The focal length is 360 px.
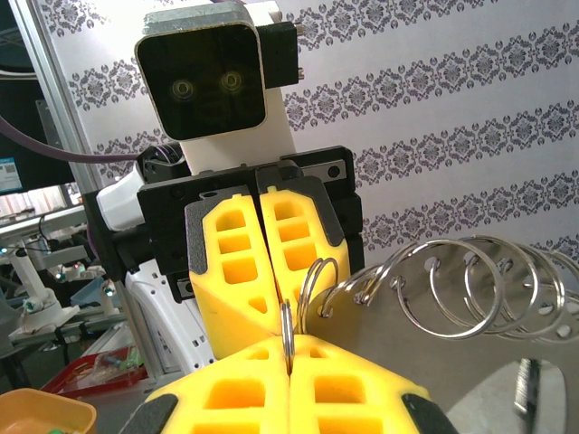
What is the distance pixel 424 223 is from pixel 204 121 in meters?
0.652

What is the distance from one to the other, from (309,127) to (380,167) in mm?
158

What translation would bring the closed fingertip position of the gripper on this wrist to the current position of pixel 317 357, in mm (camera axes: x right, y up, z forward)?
(6, 4, -13)

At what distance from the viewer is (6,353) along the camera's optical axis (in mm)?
1132

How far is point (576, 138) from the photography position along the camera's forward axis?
2.223 feet

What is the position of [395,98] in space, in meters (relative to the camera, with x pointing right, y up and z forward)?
(0.198, 0.230, 0.663)

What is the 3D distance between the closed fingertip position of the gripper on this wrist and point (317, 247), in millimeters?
37

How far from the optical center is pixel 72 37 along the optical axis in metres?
0.643

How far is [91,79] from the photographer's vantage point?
2.162 feet

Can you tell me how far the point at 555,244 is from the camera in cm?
72.6

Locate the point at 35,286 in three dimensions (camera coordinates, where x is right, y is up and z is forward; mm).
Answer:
(-826, -213, 1145)

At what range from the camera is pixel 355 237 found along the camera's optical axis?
181 mm

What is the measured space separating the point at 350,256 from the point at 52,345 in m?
1.332

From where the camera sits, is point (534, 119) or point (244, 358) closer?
point (244, 358)

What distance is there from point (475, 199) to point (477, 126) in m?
0.143

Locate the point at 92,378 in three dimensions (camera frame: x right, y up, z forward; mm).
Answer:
(-450, -360, 804)

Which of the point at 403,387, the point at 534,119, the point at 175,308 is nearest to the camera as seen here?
the point at 403,387

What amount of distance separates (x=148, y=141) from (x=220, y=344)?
653 mm

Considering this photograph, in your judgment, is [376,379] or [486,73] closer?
[376,379]

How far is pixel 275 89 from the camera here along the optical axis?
0.154m

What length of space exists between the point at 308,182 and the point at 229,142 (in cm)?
4.6

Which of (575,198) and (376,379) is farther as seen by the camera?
(575,198)

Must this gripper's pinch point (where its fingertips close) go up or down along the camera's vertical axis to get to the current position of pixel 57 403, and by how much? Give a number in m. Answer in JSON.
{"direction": "down", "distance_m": 0.295}

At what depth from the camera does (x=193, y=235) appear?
0.408 feet

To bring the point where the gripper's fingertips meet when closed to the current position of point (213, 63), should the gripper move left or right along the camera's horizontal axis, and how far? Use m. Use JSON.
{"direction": "left", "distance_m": 0.028}

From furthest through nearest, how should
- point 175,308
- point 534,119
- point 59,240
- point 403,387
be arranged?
point 59,240, point 534,119, point 175,308, point 403,387

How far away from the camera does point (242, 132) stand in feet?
0.531
